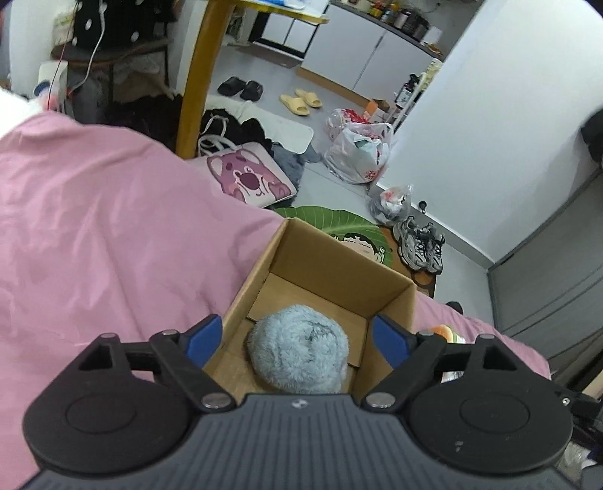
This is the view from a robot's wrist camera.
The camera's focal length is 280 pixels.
distance from the surface at x=124, y=83 to the surface at x=449, y=458?
[a] 294.3 centimeters
[b] 141.5 centimeters
[c] 612.0 centimeters
[d] 68.0 centimeters

b

Of the surface at x=449, y=458 and the surface at x=297, y=189, which lies nearer to the camera?
[a] the surface at x=297, y=189
[b] the surface at x=449, y=458

b

How far is the surface at x=124, y=83 from me, looking through this camera?
[a] 173.8 centimeters
[b] 89.9 centimeters
[c] 24.0 centimeters
[d] 46.5 centimeters

b

Okay, the surface at x=471, y=232 versus the surface at x=454, y=123: which one's closer to the camera?
[a] the surface at x=454, y=123
[b] the surface at x=471, y=232

a

how about the surface at x=109, y=167, is it farther than 10 centimeters from the camera
[a] Yes
[b] No

a

Tell me the distance from the viewpoint to the surface at x=343, y=22.
[a] 703.3 centimeters
[b] 1498.7 centimeters
[c] 154.9 centimeters
[d] 330.0 centimeters

c

